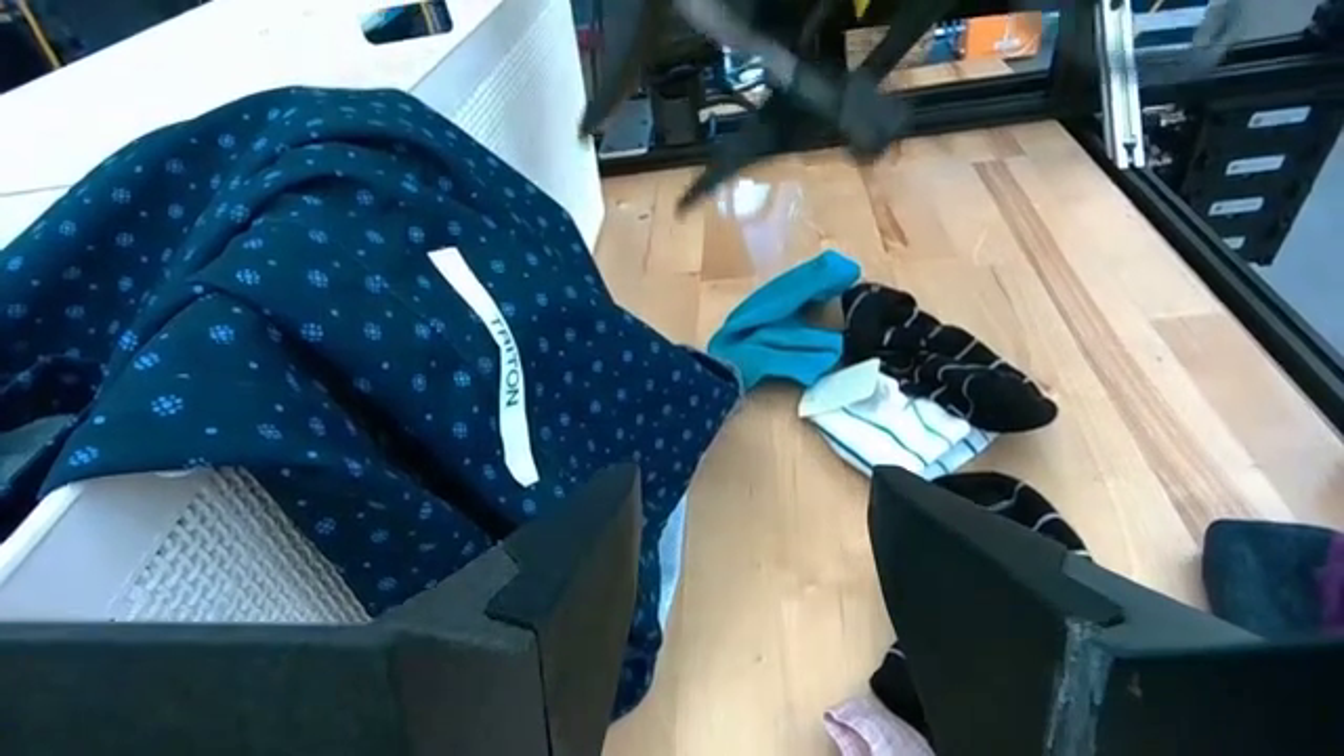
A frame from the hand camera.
So how long's the black garment @ (950, 370), in millimeters? Answer in JSON.
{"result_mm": 146}
